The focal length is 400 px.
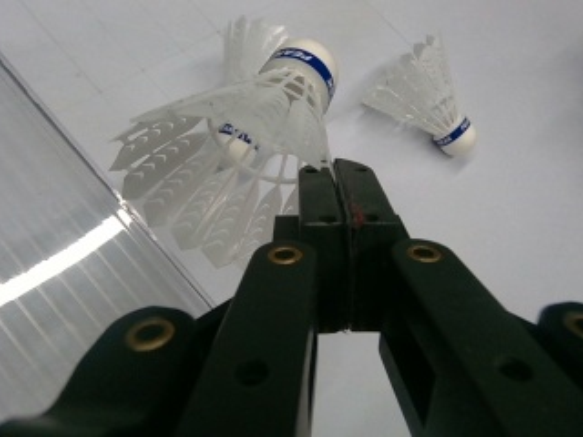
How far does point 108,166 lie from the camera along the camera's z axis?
22.9cm

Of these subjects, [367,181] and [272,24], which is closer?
[367,181]

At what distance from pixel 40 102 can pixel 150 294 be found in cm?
13.0

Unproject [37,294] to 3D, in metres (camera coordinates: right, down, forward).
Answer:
(-0.125, 0.037, 0.200)

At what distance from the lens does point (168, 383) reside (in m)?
0.054

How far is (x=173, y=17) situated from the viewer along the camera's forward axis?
10.75 inches

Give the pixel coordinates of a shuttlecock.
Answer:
(226,172)

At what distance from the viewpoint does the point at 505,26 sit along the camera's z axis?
341mm

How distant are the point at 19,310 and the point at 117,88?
0.449 feet

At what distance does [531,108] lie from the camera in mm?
312

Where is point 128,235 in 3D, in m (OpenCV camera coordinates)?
(-0.088, 0.009, 0.218)

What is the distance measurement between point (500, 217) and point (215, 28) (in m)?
0.239

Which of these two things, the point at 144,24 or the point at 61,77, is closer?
the point at 61,77

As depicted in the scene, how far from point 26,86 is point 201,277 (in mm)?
152

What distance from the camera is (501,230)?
268 millimetres

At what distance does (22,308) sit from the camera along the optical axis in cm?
19.7

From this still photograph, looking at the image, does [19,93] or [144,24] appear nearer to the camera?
[19,93]

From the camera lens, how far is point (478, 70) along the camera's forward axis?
0.315 m
